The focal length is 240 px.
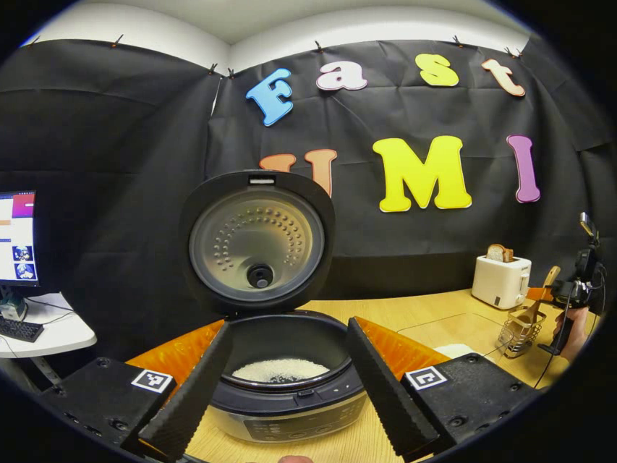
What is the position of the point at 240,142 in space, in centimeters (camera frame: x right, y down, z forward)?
(-29.3, -44.5, 90.4)

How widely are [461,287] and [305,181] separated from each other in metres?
0.771

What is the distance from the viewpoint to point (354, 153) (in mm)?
758

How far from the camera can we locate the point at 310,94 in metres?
0.802

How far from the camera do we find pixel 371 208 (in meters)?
0.746

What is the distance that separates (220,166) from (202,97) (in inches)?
17.78

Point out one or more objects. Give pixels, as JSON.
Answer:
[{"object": "small white side desk", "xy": [55, 333]}]

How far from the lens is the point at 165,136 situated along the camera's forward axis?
29.45 inches

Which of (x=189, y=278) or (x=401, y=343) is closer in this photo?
(x=401, y=343)

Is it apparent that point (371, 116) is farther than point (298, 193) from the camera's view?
Yes

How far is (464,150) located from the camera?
59.8 centimetres

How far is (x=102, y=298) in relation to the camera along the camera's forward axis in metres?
0.567

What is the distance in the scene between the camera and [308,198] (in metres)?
0.295

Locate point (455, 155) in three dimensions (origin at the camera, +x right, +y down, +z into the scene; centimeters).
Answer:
(49.5, -28.2, 61.3)

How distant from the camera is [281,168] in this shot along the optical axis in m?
0.862

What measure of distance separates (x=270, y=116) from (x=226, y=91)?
14.41 inches

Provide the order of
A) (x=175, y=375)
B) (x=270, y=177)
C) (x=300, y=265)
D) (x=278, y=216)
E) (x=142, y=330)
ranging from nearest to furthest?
(x=175, y=375) < (x=270, y=177) < (x=278, y=216) < (x=300, y=265) < (x=142, y=330)

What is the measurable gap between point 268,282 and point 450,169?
68.2 centimetres
